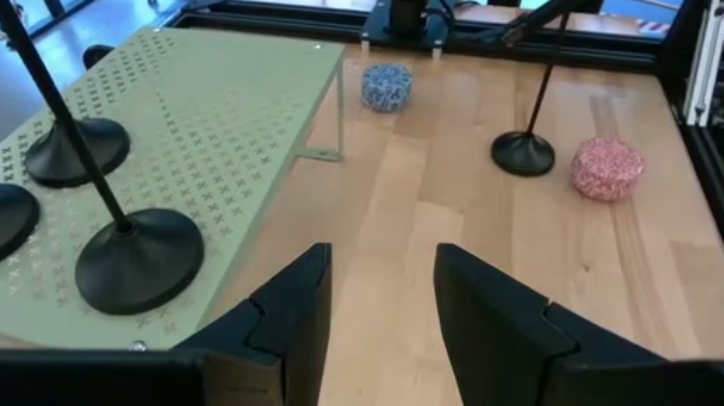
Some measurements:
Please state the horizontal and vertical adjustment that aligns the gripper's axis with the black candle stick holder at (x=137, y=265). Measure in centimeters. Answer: Left by 11.6 centimeters, down by 6.5 centimeters
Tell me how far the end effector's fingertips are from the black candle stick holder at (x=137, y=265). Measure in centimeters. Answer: About 17.3 centimeters
